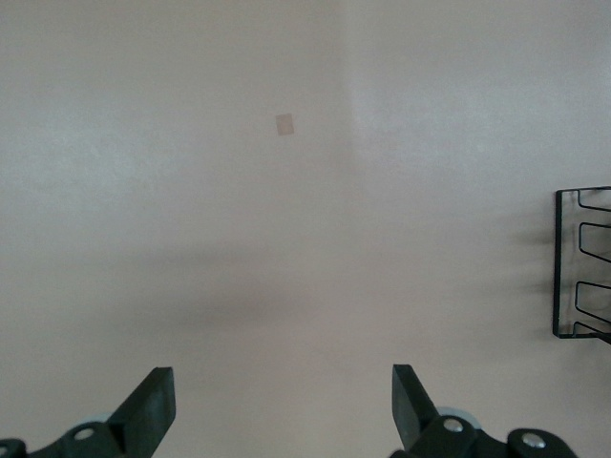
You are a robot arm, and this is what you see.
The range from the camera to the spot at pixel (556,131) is 530 mm.
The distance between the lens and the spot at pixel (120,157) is 563 mm.
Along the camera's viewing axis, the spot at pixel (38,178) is 574 mm out.
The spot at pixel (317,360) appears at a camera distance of 592 mm.
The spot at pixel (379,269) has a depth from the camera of 568 mm.
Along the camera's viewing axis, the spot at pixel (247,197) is 563 mm out.
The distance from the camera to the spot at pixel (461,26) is 517 mm.
